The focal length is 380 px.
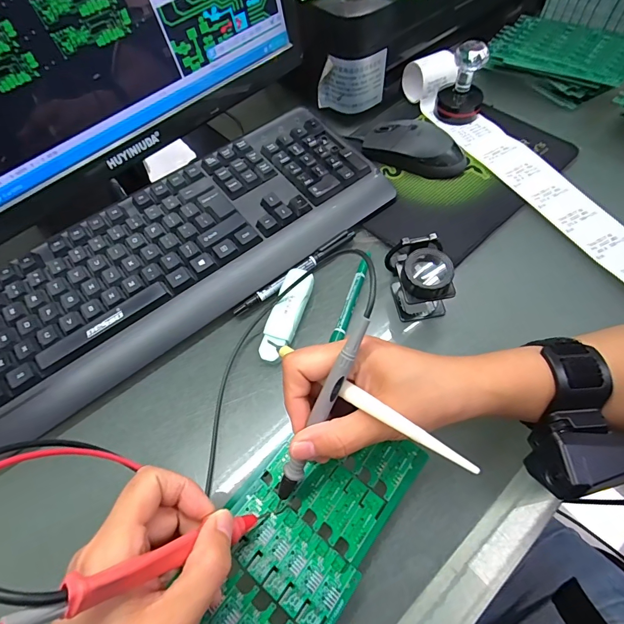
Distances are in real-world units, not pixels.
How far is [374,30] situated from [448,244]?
243 millimetres

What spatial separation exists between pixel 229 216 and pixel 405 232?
0.572 feet

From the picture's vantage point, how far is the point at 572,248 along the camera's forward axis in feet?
1.193

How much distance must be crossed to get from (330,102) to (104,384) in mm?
400

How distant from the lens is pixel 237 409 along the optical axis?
0.305m

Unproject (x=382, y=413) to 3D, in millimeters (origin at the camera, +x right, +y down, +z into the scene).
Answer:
(39, 57, 213)

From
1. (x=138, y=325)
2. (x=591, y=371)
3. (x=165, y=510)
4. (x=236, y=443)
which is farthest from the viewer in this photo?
(x=138, y=325)

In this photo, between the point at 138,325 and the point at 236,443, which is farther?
the point at 138,325

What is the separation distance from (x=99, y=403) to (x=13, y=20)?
11.27 inches

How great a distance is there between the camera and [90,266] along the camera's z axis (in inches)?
13.43

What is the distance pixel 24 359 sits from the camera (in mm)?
306

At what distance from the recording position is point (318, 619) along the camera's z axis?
21.9 centimetres

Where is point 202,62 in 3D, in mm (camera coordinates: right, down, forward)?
(-105, -239, 365)

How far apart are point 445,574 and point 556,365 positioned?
5.98 inches

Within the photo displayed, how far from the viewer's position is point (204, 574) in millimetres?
181

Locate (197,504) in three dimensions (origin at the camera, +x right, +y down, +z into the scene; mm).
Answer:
(-65, 109, 215)

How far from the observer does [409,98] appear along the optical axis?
0.493 m

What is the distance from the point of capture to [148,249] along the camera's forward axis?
34.8cm

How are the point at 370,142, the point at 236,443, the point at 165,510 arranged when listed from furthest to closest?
1. the point at 370,142
2. the point at 236,443
3. the point at 165,510

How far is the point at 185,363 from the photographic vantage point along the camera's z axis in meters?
0.332

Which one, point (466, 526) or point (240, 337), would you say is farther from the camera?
point (240, 337)

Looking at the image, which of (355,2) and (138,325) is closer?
(138,325)

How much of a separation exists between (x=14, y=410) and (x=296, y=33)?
1.461ft
